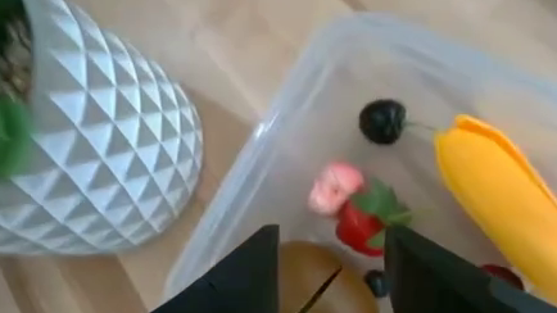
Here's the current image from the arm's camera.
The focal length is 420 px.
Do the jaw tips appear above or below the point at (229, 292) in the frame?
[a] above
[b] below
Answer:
a
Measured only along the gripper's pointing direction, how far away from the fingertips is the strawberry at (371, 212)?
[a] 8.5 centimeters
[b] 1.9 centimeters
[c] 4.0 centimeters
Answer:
a
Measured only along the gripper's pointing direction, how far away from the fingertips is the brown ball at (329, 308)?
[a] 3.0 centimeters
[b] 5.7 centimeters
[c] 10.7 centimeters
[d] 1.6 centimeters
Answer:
b
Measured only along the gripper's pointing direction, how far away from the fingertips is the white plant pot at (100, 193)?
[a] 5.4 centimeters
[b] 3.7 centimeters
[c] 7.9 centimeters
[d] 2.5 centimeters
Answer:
c
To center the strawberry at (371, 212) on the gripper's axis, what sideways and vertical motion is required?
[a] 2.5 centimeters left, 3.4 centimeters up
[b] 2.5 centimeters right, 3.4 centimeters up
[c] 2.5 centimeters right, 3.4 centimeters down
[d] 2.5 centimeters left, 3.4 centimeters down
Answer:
c
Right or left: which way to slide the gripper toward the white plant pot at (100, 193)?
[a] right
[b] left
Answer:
b
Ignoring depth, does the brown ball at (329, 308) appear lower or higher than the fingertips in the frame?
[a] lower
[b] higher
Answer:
a
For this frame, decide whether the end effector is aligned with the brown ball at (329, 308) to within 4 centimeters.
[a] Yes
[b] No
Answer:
b
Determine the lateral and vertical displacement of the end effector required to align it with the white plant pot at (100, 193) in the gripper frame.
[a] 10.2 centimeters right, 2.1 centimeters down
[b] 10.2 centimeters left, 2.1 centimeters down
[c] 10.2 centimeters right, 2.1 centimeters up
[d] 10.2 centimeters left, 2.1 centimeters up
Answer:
b
